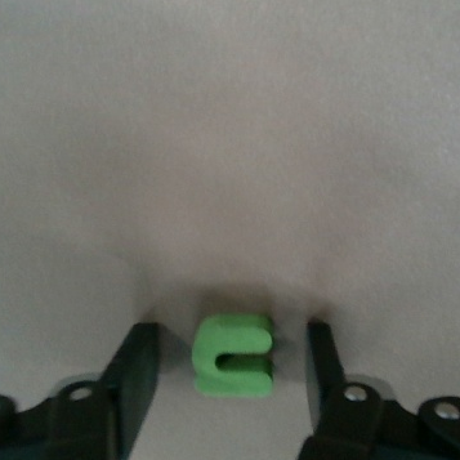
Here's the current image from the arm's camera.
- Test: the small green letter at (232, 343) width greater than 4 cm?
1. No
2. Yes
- 1
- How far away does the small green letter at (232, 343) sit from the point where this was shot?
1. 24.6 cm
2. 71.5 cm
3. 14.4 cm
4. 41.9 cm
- 3
